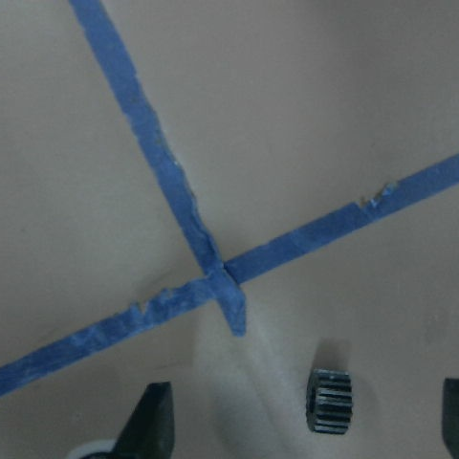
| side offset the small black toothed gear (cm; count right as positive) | 0.9 |
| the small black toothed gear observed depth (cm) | 15.8 |
